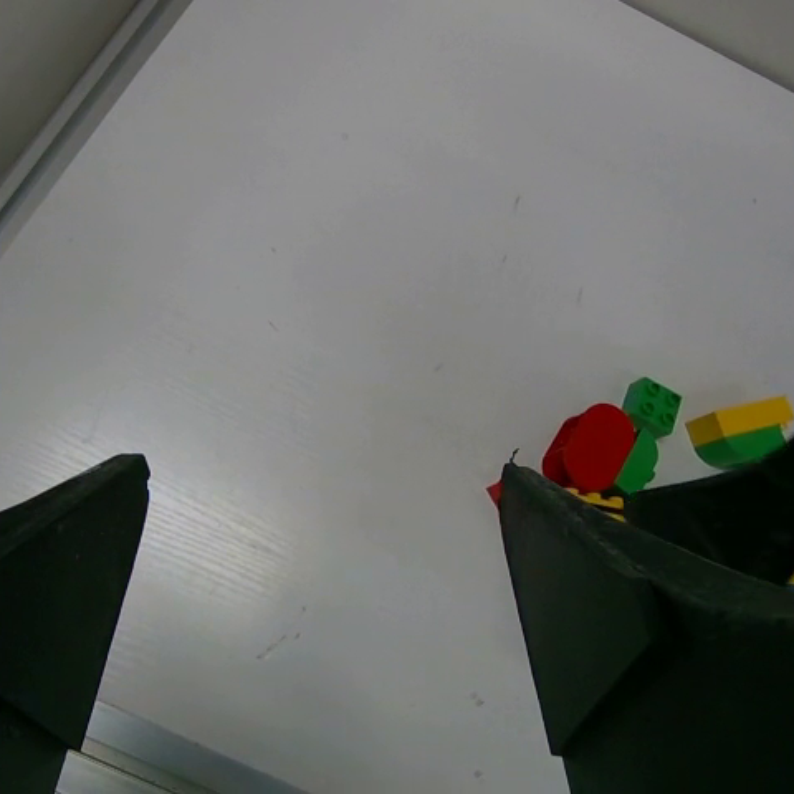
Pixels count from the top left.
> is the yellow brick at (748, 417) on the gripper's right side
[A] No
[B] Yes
[B]
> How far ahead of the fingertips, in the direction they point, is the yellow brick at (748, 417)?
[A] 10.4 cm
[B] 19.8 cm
[B]
